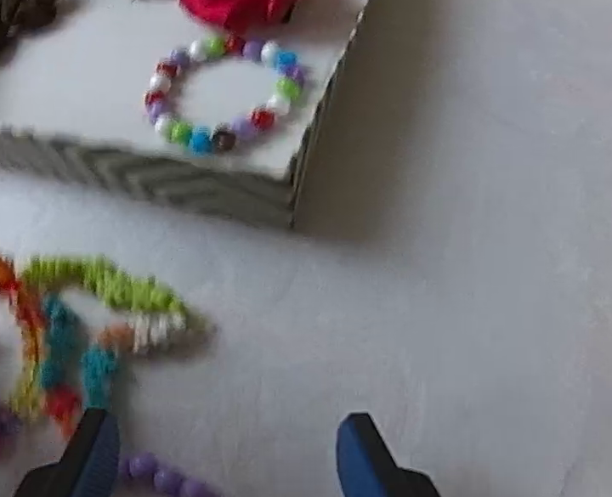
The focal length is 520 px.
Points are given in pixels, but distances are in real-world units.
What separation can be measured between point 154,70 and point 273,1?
65 millimetres

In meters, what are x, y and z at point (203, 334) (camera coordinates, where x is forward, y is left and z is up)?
(0.172, 0.034, -0.029)

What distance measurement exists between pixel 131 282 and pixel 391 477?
11.8cm

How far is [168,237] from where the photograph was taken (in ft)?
0.620

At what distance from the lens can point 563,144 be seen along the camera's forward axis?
0.680ft

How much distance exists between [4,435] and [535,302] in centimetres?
19.6

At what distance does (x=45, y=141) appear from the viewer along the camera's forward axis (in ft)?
0.561

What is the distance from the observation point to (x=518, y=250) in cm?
18.4

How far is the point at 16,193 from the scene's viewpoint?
20.2cm

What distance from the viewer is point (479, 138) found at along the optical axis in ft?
0.682

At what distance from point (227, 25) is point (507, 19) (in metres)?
0.147

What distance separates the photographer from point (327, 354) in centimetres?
16.8

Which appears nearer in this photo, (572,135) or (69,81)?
(572,135)

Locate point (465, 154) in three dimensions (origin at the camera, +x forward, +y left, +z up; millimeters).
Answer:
(204, -66, 39)

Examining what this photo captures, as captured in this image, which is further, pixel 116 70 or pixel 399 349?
pixel 116 70

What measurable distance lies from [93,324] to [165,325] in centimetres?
3.1

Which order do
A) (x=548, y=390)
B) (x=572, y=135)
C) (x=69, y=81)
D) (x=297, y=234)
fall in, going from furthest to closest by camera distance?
1. (x=69, y=81)
2. (x=572, y=135)
3. (x=297, y=234)
4. (x=548, y=390)

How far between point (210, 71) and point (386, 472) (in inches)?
7.52

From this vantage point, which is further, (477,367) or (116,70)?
(116,70)

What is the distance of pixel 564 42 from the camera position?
239 millimetres

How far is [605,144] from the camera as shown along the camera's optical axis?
0.682 feet

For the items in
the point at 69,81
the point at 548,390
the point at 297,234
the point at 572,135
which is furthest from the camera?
the point at 69,81

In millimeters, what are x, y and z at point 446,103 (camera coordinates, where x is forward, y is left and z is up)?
(217, -63, 63)
